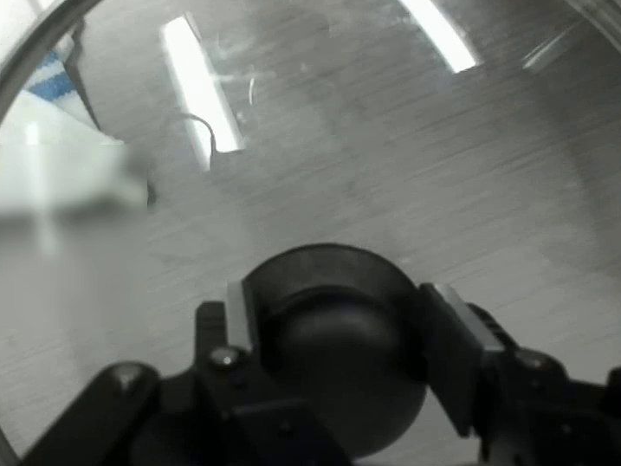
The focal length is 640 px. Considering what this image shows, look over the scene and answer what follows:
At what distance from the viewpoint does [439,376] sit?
159mm

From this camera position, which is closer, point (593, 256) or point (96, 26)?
point (96, 26)

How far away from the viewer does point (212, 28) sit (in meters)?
0.279

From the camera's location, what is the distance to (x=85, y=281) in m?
0.290

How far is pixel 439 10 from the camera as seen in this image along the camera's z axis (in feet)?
0.935

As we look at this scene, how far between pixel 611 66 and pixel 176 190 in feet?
0.645

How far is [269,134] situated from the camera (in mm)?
289

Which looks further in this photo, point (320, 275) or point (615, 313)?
point (615, 313)

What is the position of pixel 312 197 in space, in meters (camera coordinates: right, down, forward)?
(0.000, -0.016, 0.296)

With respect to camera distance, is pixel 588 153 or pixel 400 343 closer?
pixel 400 343

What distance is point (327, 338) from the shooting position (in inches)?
5.96

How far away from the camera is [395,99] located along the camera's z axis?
0.956ft

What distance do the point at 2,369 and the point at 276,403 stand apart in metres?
0.242

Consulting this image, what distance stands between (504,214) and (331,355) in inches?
7.09

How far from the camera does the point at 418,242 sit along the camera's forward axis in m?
0.305

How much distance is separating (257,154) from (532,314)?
15.1cm

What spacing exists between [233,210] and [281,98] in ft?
0.179

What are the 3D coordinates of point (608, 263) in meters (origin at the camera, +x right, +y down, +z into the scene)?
(0.136, 0.015, 0.319)

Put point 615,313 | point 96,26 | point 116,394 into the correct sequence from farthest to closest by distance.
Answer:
point 615,313
point 96,26
point 116,394

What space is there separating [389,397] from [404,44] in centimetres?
17.9

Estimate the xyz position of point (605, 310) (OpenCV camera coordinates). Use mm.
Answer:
(138, 37, 323)

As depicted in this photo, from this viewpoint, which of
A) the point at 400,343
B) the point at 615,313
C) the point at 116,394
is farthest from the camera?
the point at 615,313

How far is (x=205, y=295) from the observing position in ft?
0.981
